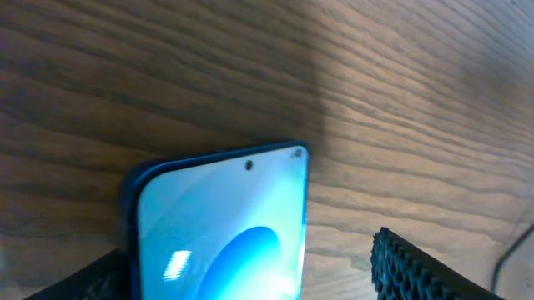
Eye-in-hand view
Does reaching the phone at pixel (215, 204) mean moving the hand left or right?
left

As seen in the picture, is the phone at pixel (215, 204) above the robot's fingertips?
yes

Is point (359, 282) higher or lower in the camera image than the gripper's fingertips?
lower

